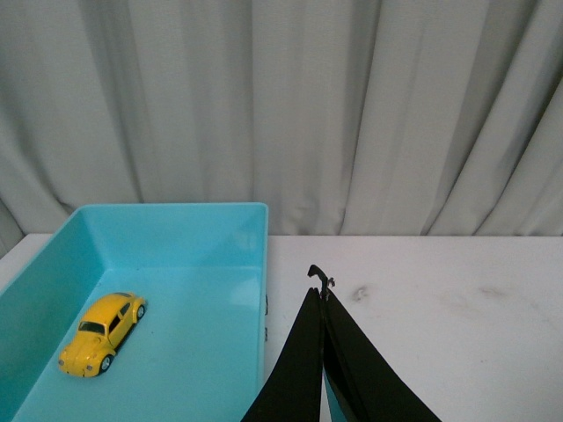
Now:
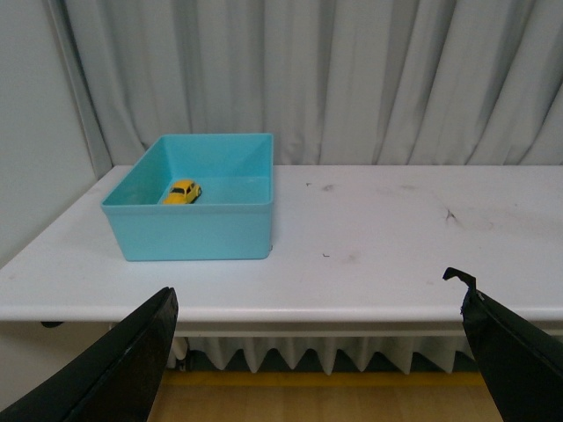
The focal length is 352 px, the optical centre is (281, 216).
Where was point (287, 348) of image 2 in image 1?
hidden
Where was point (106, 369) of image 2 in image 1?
on the gripper
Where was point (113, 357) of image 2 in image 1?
on the gripper
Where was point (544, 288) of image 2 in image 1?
out of view
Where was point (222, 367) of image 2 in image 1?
hidden
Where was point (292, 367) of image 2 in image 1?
hidden
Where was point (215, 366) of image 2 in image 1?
hidden
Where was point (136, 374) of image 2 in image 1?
on the gripper
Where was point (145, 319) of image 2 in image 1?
on the gripper
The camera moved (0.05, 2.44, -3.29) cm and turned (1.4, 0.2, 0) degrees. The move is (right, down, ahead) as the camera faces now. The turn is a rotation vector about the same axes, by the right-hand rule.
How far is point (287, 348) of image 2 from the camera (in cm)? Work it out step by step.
Match in image 1: hidden, so can't triangulate
Estimated depth ≈ 76.3 cm
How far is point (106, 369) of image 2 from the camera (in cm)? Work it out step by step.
Match in image 1: it moves with the camera, so can't triangulate
Estimated depth ≈ 6.8 cm
